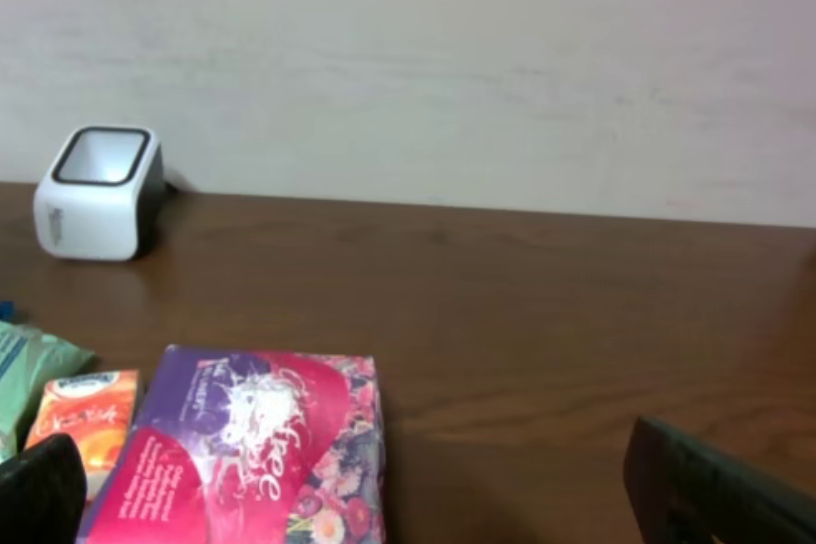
**Horizontal and vertical move so the jaws point at the pink flowered package? In centimeters, please.**
left by 4.1, then down by 9.6

**how much further does the gripper need to advance to be level with the pink flowered package
In centimeters, please.**
8.5

**Forward gap along the gripper's axis between gripper tips and the orange box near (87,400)? In centimeters, please.**
16.3

**Should you shift left or right to be lined up with the orange box?**
left

